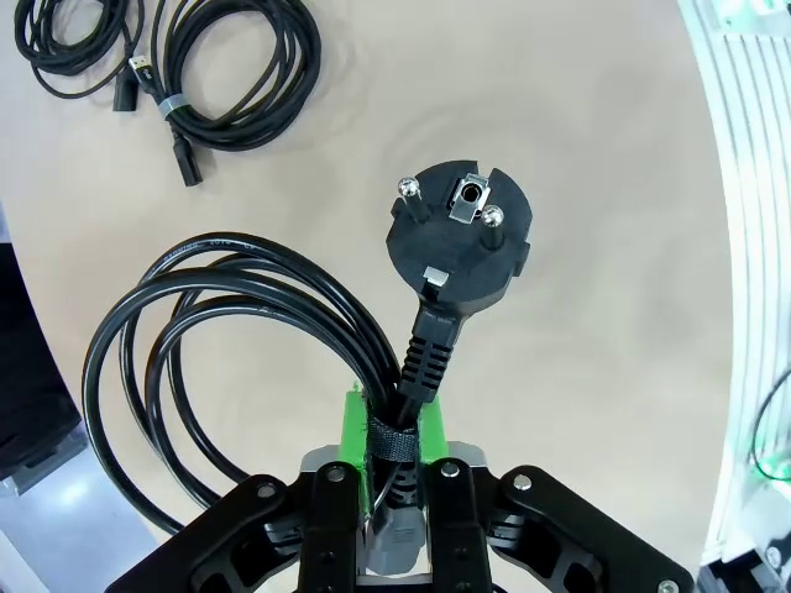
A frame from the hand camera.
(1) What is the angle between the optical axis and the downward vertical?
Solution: around 16°
